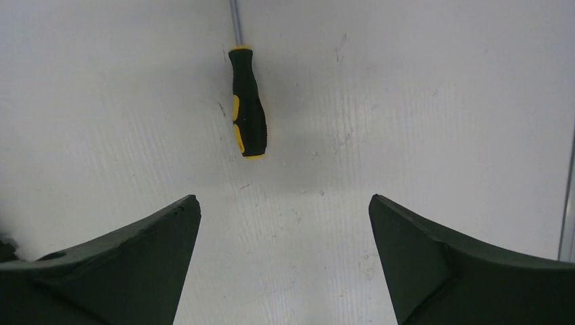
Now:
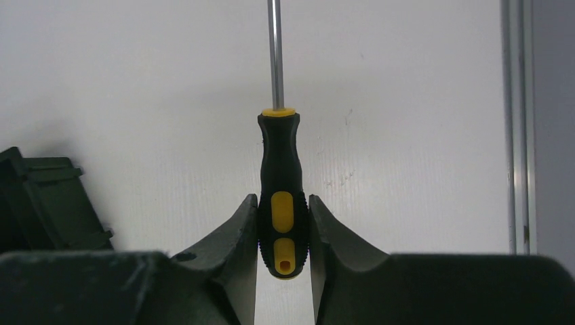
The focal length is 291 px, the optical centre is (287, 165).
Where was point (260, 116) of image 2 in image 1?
moved
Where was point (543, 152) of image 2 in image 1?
out of view
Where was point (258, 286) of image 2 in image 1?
[231, 293]
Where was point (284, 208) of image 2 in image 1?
moved
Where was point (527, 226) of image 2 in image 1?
out of view
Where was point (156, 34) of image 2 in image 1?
out of view
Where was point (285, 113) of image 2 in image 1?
moved
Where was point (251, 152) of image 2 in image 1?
[194, 114]
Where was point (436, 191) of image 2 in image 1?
[470, 152]
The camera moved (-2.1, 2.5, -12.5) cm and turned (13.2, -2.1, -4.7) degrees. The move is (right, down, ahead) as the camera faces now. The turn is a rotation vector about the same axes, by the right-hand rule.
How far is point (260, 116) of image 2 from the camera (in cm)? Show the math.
In image 1: it moved, so can't triangulate
Depth ≈ 12.2 cm
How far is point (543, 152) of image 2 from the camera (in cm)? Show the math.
In image 1: out of view, so can't triangulate
Depth ≈ 38.0 cm
